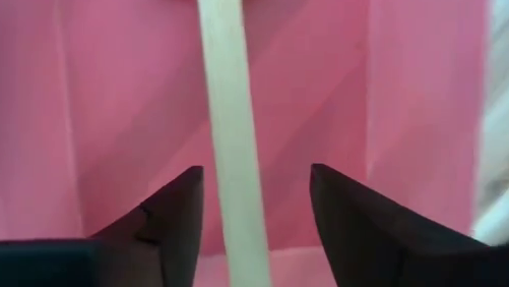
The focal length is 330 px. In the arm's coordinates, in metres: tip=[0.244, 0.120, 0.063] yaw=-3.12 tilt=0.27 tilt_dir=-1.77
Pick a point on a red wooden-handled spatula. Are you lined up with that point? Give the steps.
Red wooden-handled spatula: at (227, 120)
Where the gripper would land: (254, 166)
Offset right in the picture ≈ -0.011 m
Offset up in the picture ≈ 0.017 m
Picture right, in the arm's axes = (cos(yaw), sin(yaw)) = (cos(-3.12), sin(-3.12)) = (-1.000, -0.022)
Picture up, in the arm's axes = (-sin(yaw), cos(yaw)) = (0.022, -1.000)
Move = offset right · picture right + offset up · picture up = -0.011 · (-1.000, -0.022) + 0.017 · (0.022, -1.000) = (0.011, -0.017) m
New position = tip + move = (0.244, 0.120) + (0.011, -0.017) = (0.255, 0.103) m
Length of the move = √(0.011² + (-0.017)²) = 0.02025 m
Lined up (within 0.02 m)? 0.02025 ≥ 0.02, so no
